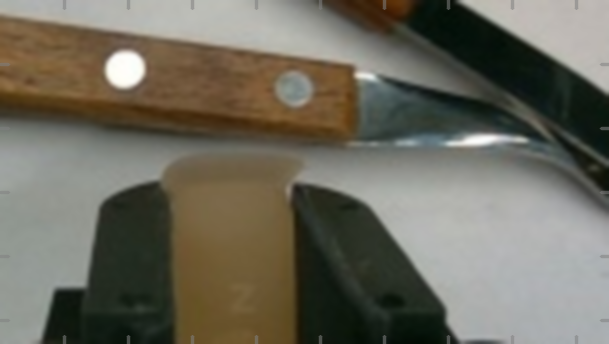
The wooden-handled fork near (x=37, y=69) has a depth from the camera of 11.5 centimeters.
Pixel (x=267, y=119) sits 12.2 centimeters from the camera.
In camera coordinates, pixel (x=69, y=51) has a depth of 11.7 centimeters.
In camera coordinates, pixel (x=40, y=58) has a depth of 11.5 centimeters.
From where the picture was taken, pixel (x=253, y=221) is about 9.6 centimeters away.
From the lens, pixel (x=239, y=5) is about 13.9 centimeters away.
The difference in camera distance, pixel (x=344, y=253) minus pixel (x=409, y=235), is -5.1 centimeters.
